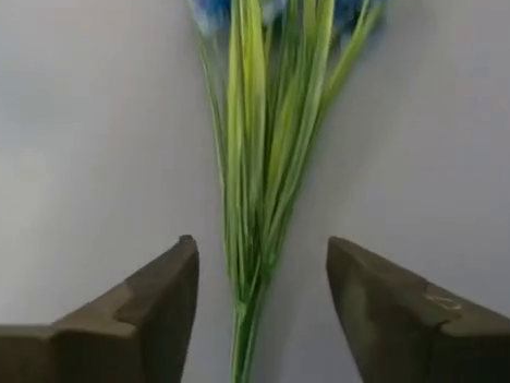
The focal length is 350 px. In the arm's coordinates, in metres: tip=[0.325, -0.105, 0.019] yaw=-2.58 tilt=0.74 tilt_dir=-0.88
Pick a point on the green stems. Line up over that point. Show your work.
Green stems: at (255, 154)
Where the gripper would land: (266, 265)
Error right in the image ≈ -0.002 m
Error up in the image ≈ 0.042 m
Image right, in the arm's axes = (cos(yaw), sin(yaw)) = (cos(-2.58), sin(-2.58)) = (-0.846, -0.533)
Image up, in the arm's axes = (-sin(yaw), cos(yaw)) = (0.533, -0.846)
Move = error right × image right + error up × image up = -0.002 × (-0.846, -0.533) + 0.042 × (0.533, -0.846) = (0.024, -0.034) m
Target = tip + move = (0.325, -0.105) + (0.024, -0.034) = (0.349, -0.139) m
Length of the move = √(0.024² + (-0.034)²) = 0.042 m
Lined up to begin with (within 0.02 m)? 0.042 ≥ 0.02, so no
